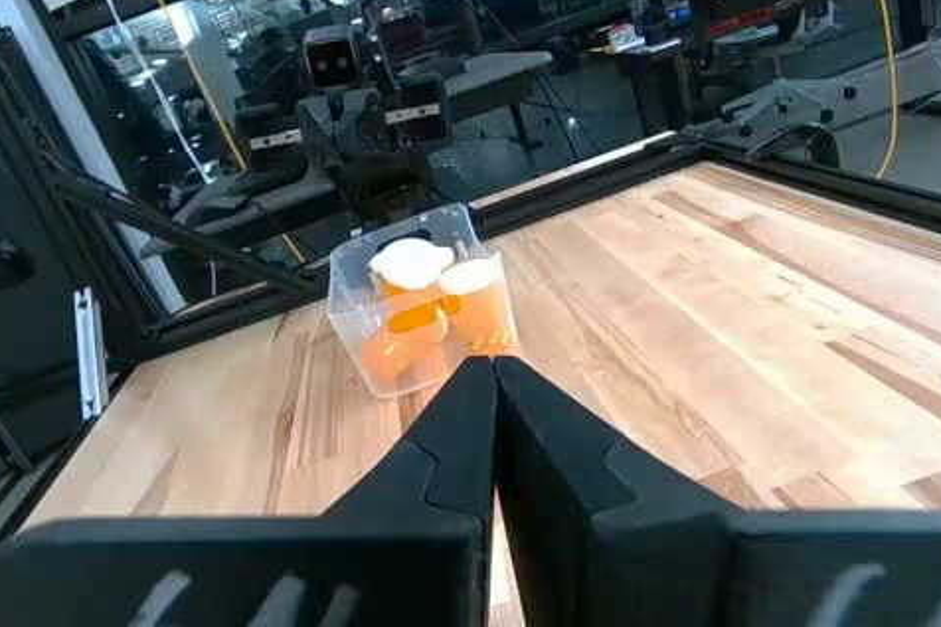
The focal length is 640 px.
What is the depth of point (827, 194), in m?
0.57
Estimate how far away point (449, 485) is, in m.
0.06
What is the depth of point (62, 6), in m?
3.47
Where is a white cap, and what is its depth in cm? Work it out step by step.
Pixel: (410, 262)
Endpoints: (380, 252), (439, 274)
Size in pixels = sqrt((439 - 380)^2 + (274 - 252)^2) = 63 px
True size ≈ 4.7 cm
Depth = focal length * true size / size in pixels = 640 * 4.7 / 63 = 47.7 cm
